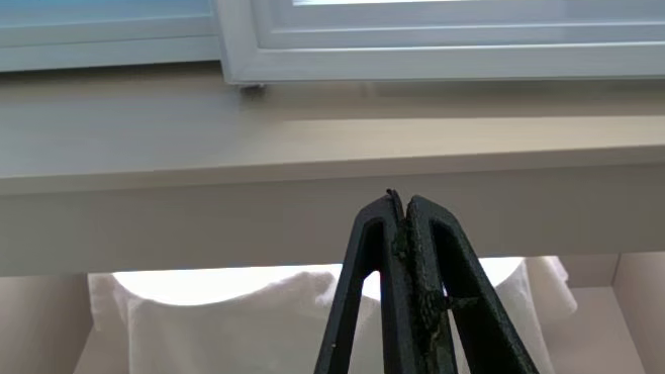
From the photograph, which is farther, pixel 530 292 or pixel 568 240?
pixel 530 292

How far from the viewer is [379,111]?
49.3 cm

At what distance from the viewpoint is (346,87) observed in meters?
0.52

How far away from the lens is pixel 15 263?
0.52 meters

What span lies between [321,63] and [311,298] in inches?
11.96

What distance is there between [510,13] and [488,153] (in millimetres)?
99

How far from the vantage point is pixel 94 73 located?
0.57 m

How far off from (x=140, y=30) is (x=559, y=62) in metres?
0.32

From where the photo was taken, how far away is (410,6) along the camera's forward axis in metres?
0.46

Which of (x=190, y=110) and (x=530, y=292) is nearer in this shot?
(x=190, y=110)

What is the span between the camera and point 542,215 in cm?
47.2

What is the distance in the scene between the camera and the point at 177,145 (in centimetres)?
47.9

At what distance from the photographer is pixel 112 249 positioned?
508 millimetres

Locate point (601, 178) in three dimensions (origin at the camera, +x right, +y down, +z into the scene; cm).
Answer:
(18.6, -0.6, 44.9)

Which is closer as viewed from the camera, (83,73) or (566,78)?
(566,78)

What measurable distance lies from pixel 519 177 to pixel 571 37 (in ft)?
0.33

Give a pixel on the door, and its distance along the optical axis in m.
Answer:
(489, 51), 0.463 m

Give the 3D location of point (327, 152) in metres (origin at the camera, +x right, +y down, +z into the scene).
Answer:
(-0.003, -0.023, 0.457)
